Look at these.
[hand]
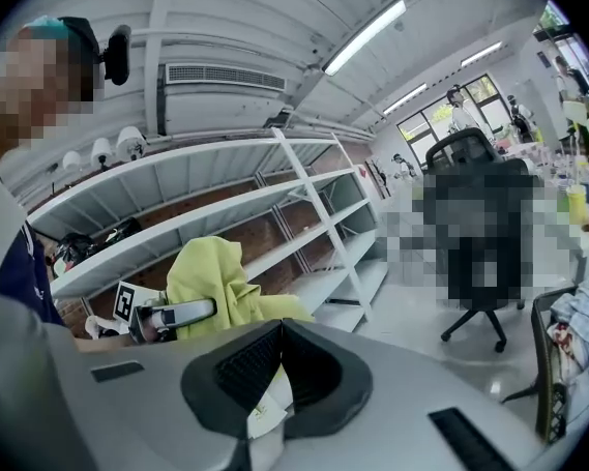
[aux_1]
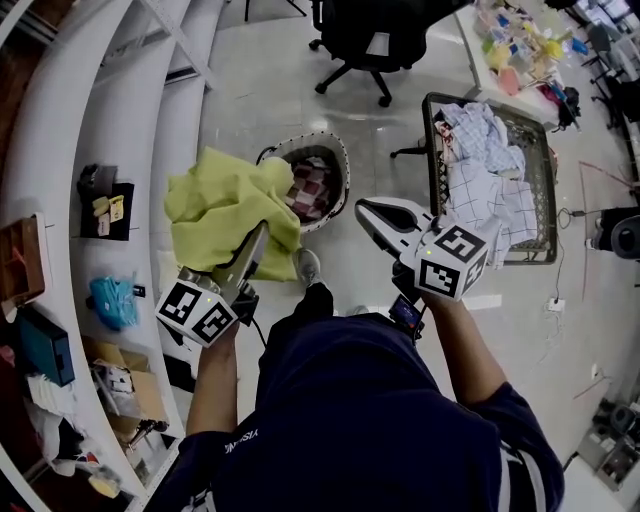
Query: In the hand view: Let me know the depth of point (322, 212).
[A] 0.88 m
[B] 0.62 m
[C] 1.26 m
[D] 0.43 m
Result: C
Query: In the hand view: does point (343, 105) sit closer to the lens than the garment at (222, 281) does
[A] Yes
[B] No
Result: B
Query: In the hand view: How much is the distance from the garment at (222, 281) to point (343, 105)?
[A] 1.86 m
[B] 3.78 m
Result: B
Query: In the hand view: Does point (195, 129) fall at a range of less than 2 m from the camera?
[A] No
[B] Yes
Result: B
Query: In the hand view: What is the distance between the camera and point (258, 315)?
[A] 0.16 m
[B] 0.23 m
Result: B
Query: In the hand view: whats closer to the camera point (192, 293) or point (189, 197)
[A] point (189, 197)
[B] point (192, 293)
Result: B
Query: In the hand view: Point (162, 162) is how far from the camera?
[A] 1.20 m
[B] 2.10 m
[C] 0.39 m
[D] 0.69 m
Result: D
